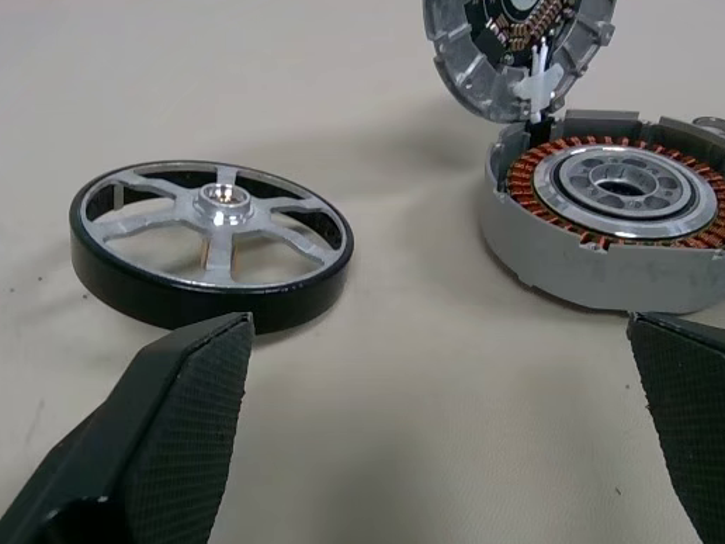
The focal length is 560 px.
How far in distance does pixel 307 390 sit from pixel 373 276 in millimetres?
53

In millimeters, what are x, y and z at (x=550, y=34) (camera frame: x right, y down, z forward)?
(72, -91, 210)

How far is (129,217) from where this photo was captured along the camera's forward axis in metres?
0.164

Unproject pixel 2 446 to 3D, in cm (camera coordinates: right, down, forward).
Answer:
(-8.9, 4.3, 13.9)

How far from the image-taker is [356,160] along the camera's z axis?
0.247 m

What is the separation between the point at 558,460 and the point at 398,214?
0.117m

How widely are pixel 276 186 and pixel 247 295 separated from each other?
7.1 cm

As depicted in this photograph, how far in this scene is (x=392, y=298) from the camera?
18.0 cm

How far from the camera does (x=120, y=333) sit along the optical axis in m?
0.171

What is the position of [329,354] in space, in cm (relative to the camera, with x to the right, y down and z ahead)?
(-0.9, 2.4, 16.1)

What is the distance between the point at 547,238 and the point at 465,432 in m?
0.064

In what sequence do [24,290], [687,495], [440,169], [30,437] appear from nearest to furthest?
[687,495] → [30,437] → [24,290] → [440,169]

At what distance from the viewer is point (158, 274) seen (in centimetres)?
14.7

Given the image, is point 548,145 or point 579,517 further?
point 548,145

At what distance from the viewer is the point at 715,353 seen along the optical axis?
0.241 ft

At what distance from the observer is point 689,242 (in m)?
0.162

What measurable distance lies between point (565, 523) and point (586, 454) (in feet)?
0.059

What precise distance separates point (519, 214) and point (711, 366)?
10.0cm

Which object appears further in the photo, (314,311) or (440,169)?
(440,169)

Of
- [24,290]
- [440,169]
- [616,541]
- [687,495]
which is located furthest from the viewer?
[440,169]

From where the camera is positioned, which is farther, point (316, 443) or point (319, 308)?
point (319, 308)

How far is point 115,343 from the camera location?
0.550 ft

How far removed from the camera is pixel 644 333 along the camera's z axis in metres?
0.095
